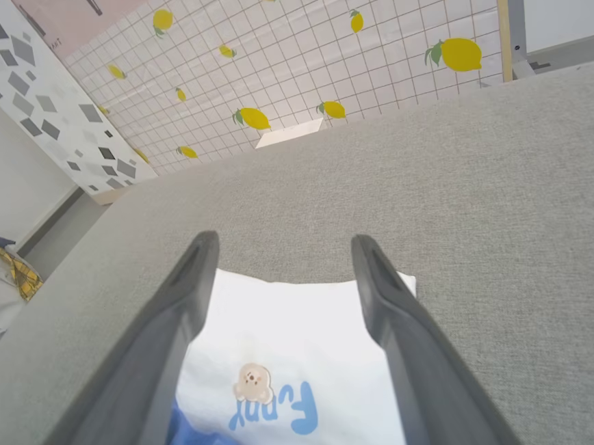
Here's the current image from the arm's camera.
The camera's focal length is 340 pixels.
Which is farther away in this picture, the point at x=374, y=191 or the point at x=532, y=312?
The point at x=374, y=191.
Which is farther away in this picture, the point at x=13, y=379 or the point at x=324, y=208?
The point at x=13, y=379.
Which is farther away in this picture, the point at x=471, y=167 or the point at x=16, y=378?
The point at x=16, y=378.
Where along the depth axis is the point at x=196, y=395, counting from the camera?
21.9 centimetres.
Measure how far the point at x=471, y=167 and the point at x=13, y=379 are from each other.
55.6 centimetres.
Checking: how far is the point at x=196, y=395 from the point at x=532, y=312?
20.9 centimetres.
